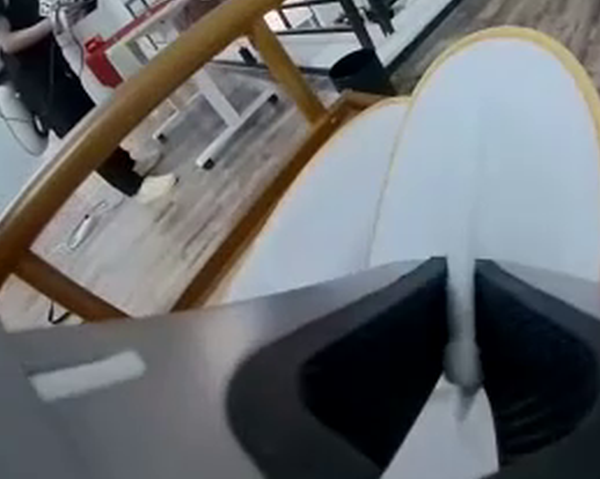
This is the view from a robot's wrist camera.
In camera coordinates, the tall handle at (140, 86) has a depth of 0.24 m.
In camera coordinates, the point at (415, 10) has a depth of 1.60 m.
In camera coordinates, the point at (367, 49) has a depth of 1.26 m.
In camera coordinates, the point at (216, 211) has a depth of 1.68 m.
In camera coordinates, the point at (353, 77) has a depth of 1.23 m.
In camera coordinates, the point at (181, 232) has a depth of 1.75 m.
Judging by eye, the point at (193, 167) is 2.07 m from the camera.
